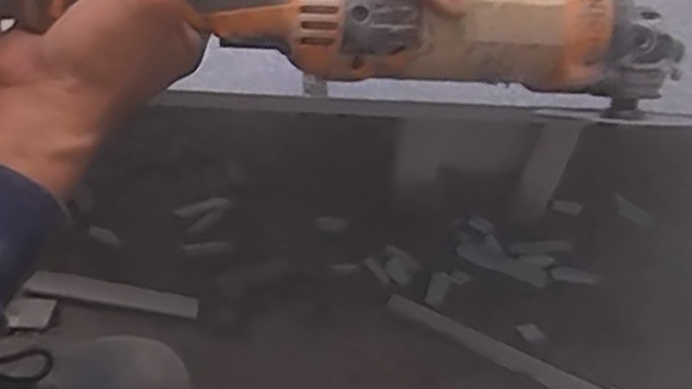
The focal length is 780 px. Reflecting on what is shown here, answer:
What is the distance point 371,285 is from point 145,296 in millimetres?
194

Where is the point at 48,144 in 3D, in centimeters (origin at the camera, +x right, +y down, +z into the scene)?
(-13.0, -2.2, 33.6)

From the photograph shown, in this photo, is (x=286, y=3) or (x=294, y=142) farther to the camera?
(x=294, y=142)

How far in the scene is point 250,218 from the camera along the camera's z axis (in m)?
0.717

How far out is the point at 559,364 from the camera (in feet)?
2.086

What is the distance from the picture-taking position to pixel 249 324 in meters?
0.651

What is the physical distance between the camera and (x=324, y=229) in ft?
2.314

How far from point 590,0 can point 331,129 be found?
37.5cm

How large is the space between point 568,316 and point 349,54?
36.1 centimetres

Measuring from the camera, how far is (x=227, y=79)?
21.27 inches

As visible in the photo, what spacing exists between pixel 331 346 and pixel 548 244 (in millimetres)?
216

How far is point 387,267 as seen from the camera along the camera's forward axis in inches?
26.81

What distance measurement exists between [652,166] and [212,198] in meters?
0.415

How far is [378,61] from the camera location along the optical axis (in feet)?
1.357

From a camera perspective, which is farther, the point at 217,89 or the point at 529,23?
the point at 217,89

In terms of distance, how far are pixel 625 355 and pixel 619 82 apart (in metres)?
0.271

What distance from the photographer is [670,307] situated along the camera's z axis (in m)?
0.672

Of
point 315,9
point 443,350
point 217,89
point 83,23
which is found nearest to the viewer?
point 83,23

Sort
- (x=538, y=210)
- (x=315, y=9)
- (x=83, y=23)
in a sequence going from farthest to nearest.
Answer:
(x=538, y=210) → (x=315, y=9) → (x=83, y=23)

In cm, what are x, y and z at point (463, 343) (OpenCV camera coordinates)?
(9.6, 12.2, 64.1)

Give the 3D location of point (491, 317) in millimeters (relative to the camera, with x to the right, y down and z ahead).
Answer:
(122, 103, 657)

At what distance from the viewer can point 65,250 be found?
678mm

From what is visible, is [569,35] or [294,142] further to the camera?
[294,142]
